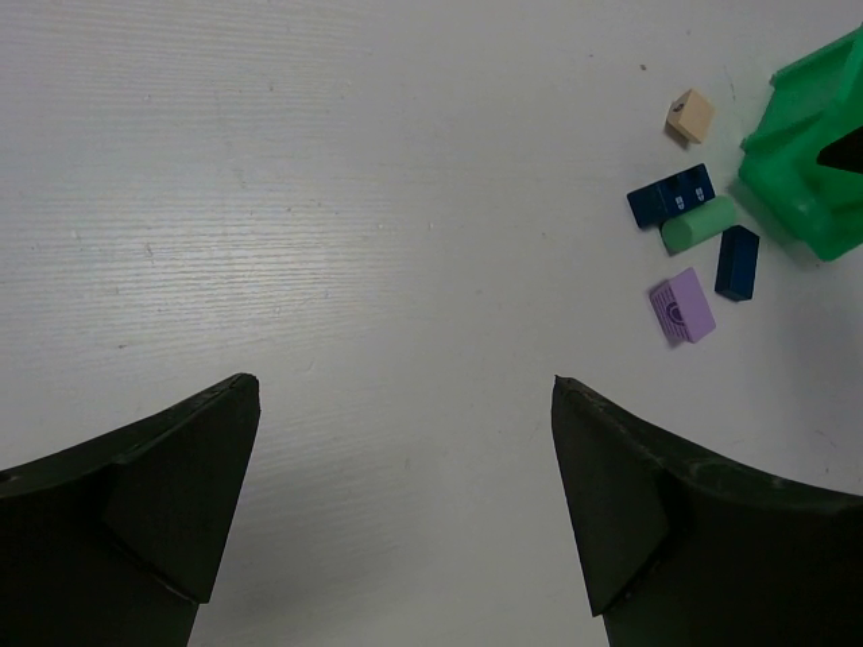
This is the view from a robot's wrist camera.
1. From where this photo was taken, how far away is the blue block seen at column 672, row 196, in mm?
The blue block seen at column 672, row 196 sits about 398 mm away.
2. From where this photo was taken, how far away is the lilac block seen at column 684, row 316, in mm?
The lilac block seen at column 684, row 316 sits about 401 mm away.
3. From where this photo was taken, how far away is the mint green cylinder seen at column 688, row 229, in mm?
The mint green cylinder seen at column 688, row 229 sits about 407 mm away.
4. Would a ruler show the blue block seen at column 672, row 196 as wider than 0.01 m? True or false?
true
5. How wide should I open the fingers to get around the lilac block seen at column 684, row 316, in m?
The lilac block seen at column 684, row 316: about 0.037 m.
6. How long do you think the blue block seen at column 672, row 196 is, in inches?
That's around 2.6 in.
